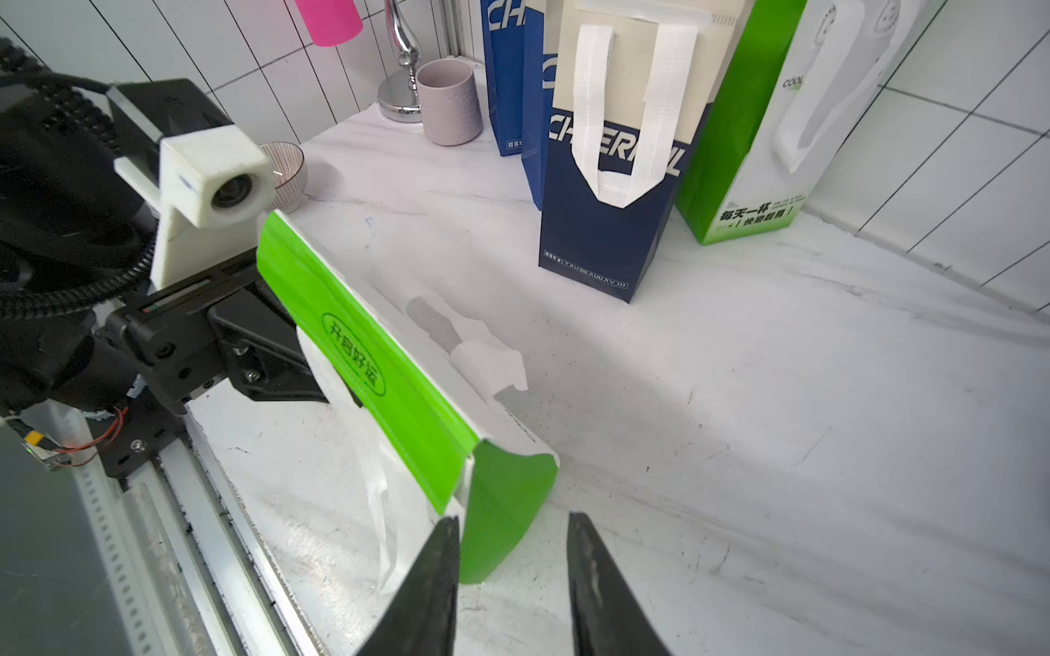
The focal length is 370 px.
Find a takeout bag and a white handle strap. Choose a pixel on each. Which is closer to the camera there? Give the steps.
Takeout bag: pixel (643, 53), depth ≈ 25.8 cm
White handle strap: pixel (618, 189), depth ≈ 30.3 cm
Compare the depths: 25.8 < 30.3
Closer to the camera: takeout bag
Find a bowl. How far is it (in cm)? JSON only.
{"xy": [286, 156], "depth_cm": 54.8}
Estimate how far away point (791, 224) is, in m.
0.488
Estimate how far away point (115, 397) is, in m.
0.384
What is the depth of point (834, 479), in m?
0.330
